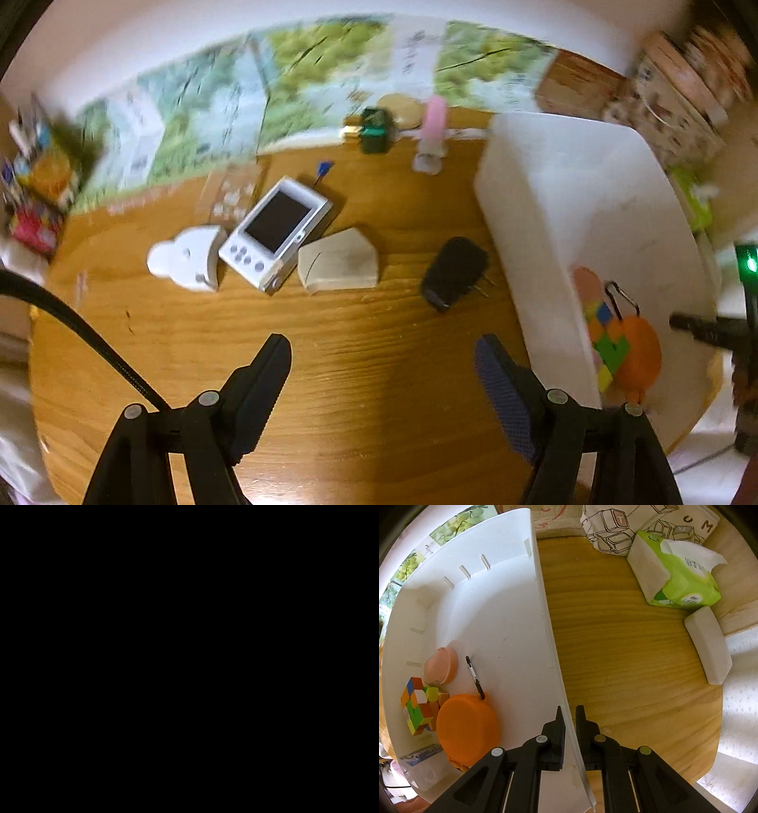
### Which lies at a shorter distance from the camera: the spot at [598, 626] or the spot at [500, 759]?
The spot at [500, 759]

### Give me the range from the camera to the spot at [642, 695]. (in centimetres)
Approx. 19.5 centimeters

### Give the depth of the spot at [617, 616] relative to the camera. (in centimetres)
Approx. 20.7 centimeters

